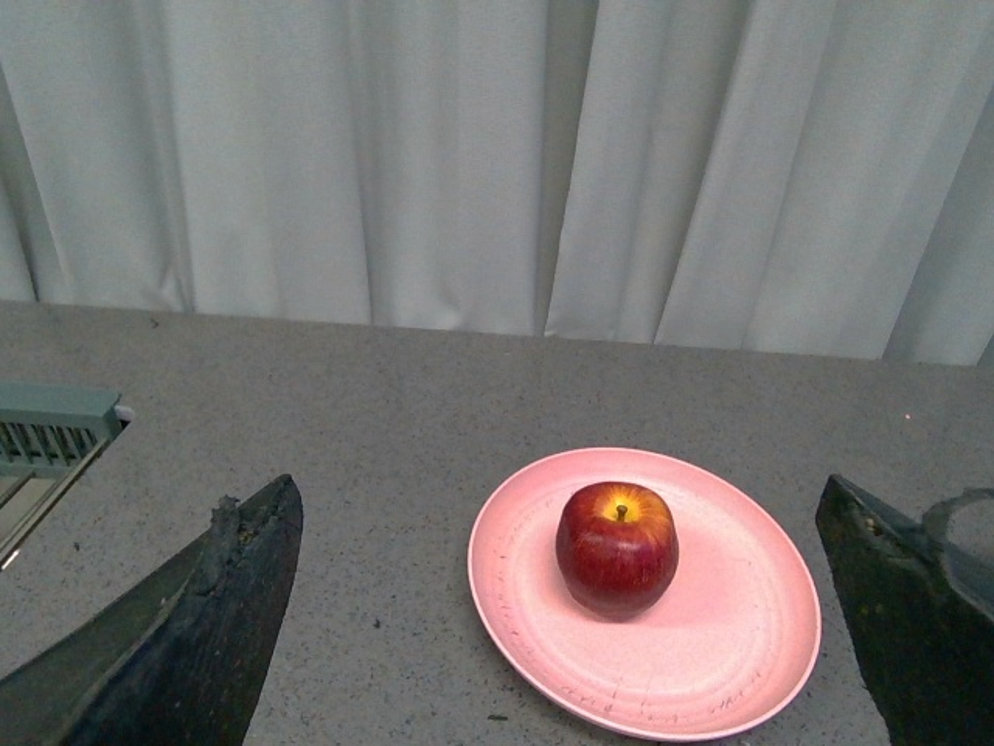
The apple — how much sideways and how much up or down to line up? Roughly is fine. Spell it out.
Right six centimetres and down nineteen centimetres
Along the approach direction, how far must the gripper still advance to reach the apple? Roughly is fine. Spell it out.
Nineteen centimetres
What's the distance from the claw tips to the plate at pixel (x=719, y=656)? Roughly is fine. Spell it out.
Thirty-four centimetres
